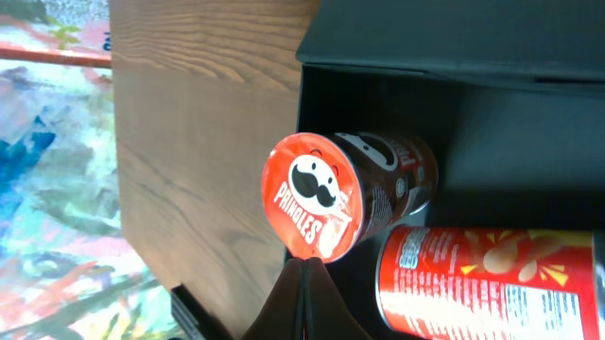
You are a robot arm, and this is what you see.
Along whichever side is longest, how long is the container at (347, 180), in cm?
Around 11.2 centimetres
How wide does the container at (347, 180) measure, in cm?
Around 5.9 centimetres
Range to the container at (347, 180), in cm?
Around 14.8 centimetres
